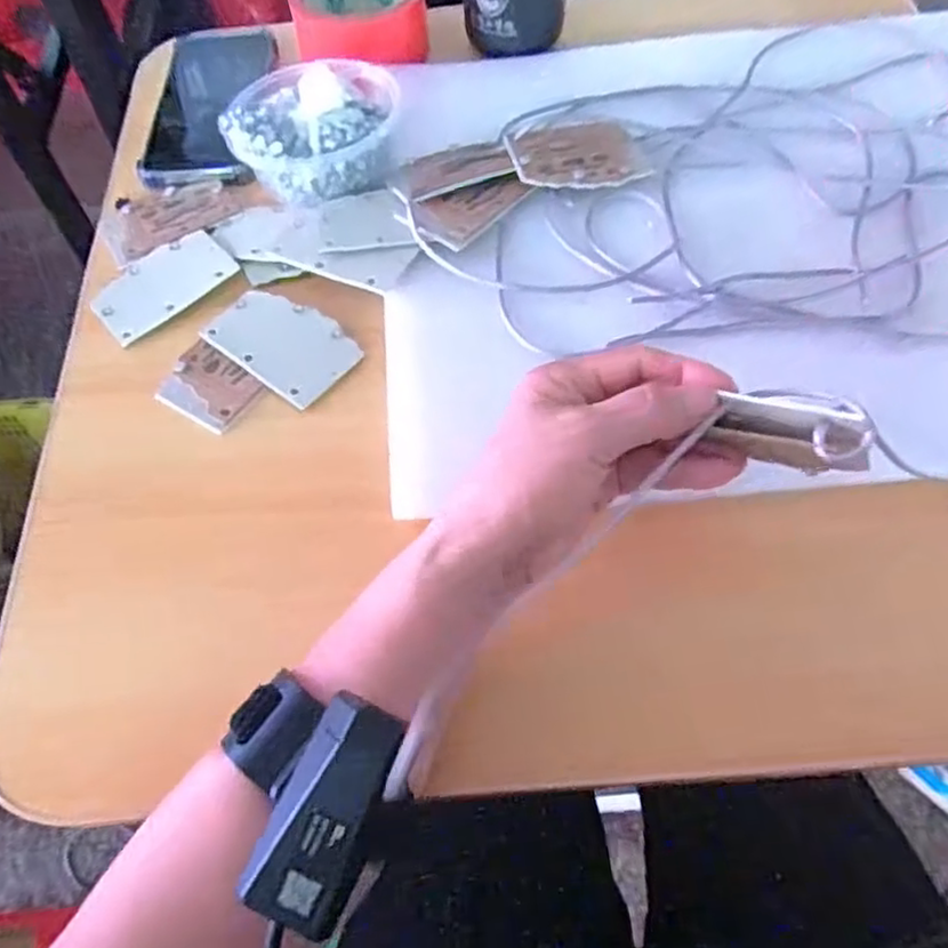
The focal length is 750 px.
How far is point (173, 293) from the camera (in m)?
0.458
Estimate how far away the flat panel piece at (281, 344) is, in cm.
43.2
